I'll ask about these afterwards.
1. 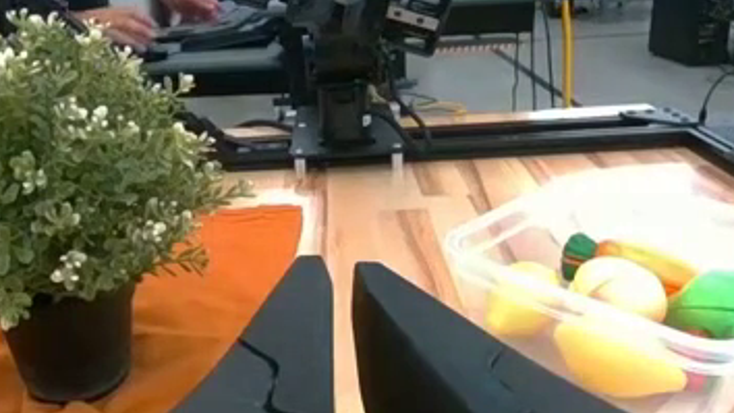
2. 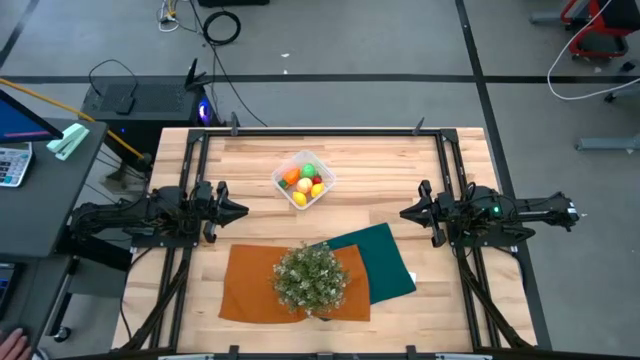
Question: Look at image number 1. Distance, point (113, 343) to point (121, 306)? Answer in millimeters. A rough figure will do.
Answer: 25

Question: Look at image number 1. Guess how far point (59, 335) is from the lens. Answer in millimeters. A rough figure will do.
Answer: 348

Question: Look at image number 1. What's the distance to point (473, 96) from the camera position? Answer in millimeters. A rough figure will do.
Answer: 3381

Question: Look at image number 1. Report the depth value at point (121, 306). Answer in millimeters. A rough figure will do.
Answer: 367

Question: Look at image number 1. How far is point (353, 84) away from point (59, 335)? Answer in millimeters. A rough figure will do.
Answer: 478

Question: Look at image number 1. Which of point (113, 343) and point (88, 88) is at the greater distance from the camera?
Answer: point (113, 343)

